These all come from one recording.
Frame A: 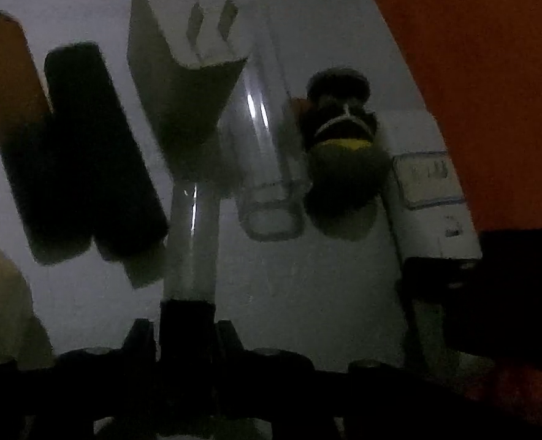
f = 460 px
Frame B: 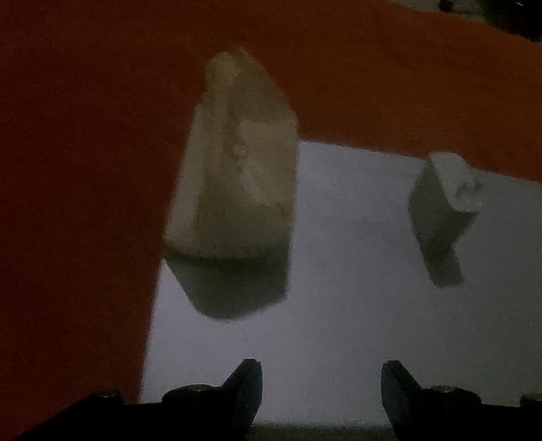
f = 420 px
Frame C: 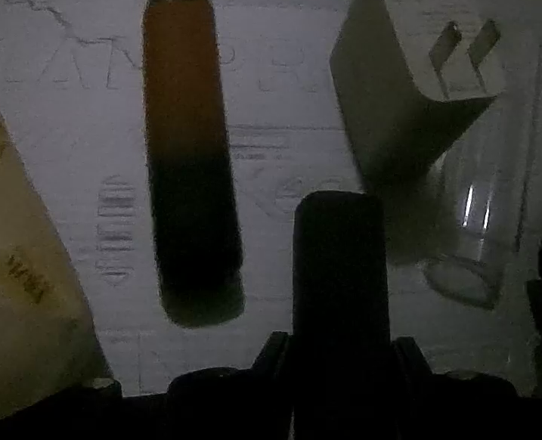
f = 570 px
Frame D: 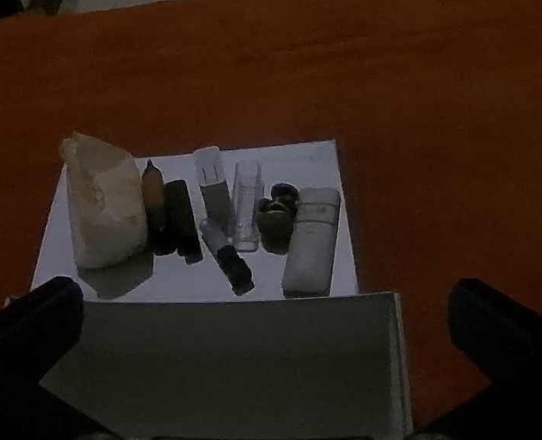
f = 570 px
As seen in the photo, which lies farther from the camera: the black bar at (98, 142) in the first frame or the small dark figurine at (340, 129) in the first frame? The small dark figurine lies farther out.
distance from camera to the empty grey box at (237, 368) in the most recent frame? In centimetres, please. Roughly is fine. The depth is 59cm.
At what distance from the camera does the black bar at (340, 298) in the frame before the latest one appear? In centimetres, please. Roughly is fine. The black bar at (340, 298) in the frame before the latest one sits about 15cm away.
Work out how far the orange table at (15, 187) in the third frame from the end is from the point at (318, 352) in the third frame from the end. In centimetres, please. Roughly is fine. Close to 32cm.
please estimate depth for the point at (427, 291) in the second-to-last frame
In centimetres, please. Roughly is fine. That's 18cm.
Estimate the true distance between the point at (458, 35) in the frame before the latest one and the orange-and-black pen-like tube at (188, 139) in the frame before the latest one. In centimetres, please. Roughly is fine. About 8cm.
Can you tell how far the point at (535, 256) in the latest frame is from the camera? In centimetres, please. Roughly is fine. I'd estimate 62cm.
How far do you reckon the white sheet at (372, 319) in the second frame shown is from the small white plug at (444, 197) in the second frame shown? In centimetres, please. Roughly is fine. About 10cm apart.
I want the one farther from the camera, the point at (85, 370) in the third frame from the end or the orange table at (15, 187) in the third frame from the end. The more distant is the orange table at (15, 187) in the third frame from the end.
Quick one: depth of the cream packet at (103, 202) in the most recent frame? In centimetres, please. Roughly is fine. Approximately 65cm.
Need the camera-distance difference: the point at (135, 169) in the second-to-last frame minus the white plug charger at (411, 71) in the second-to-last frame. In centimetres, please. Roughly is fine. I'd say 4cm.
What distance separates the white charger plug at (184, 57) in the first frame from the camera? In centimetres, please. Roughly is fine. The white charger plug at (184, 57) in the first frame sits about 15cm away.
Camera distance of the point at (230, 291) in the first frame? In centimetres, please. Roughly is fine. About 19cm from the camera.
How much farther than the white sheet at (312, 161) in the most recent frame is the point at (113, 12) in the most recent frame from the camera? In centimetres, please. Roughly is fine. Estimated 30cm.
